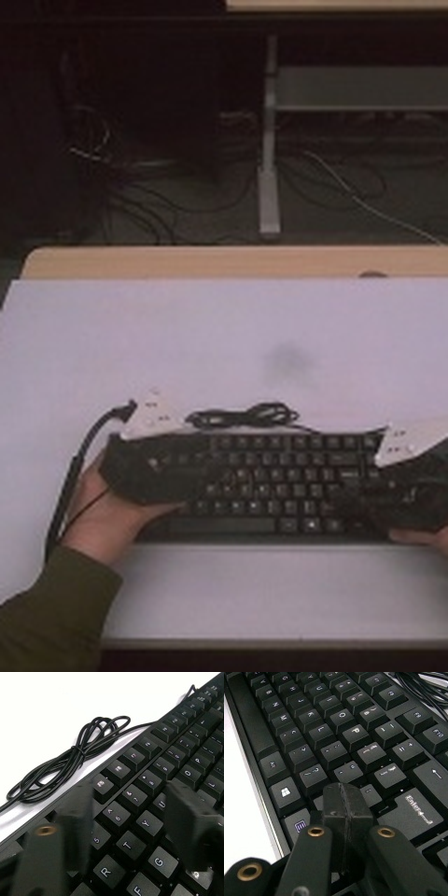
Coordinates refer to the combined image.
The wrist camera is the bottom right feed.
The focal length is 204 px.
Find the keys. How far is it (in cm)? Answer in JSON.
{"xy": [345, 723], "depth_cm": 14.1}
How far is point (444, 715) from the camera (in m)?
0.15
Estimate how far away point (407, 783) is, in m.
0.11
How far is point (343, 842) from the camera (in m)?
0.07
